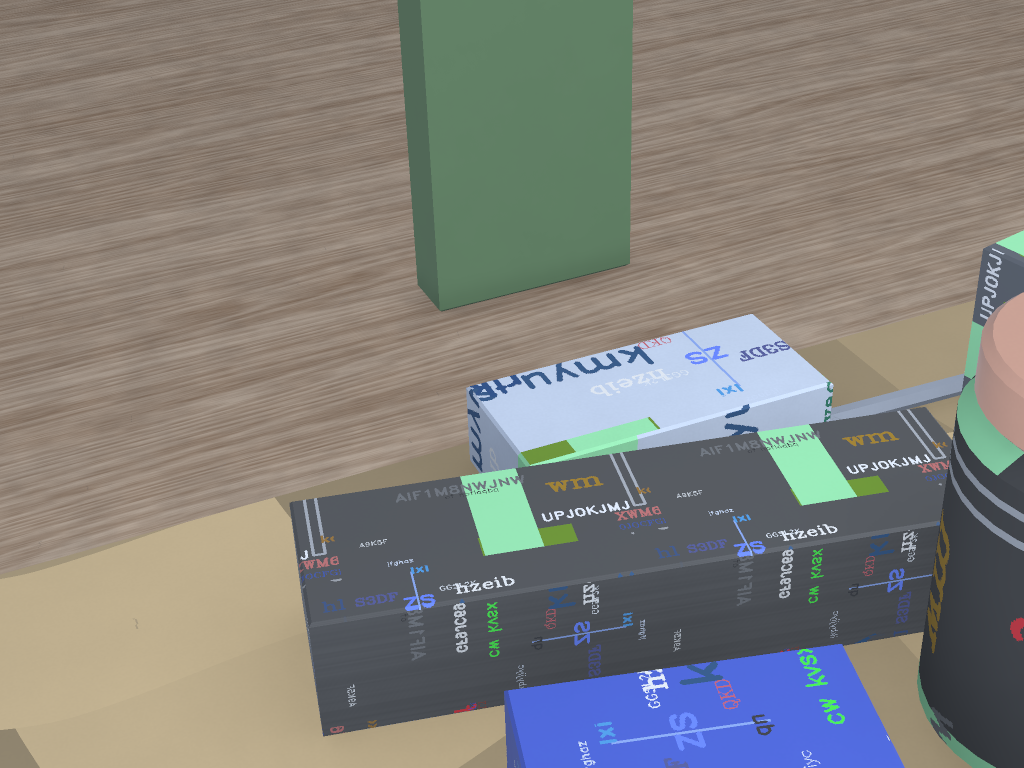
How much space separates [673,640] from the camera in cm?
37.6

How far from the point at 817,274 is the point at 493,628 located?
1.631 m

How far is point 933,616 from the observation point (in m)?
0.350

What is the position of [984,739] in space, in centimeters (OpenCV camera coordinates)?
(10.3, 7.7, 34.1)

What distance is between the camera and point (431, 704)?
0.370m

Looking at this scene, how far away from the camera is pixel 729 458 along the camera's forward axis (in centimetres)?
39.8

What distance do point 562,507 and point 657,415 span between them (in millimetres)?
59

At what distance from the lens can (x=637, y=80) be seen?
248.4 centimetres

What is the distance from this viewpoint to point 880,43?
2.587 m

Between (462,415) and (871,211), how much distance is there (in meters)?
0.703

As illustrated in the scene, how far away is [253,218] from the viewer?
211.2cm

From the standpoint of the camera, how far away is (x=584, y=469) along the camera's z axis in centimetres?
39.6

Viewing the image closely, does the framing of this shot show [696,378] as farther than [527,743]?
Yes

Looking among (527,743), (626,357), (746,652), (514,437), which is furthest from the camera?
(626,357)

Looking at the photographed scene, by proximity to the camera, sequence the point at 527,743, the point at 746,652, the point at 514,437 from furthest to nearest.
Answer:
the point at 514,437
the point at 746,652
the point at 527,743

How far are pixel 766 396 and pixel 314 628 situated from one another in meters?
0.153

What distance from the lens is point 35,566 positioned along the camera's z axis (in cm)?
42.6

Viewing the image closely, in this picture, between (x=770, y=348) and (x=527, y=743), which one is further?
(x=770, y=348)

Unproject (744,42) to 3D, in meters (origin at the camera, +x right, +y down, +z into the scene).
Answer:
(0.388, -0.570, 2.610)

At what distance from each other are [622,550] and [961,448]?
3.33 inches

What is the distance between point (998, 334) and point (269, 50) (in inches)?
96.29

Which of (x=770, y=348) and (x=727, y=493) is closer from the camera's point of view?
(x=727, y=493)

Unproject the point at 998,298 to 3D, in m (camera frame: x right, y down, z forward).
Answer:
(0.127, -0.022, 0.407)
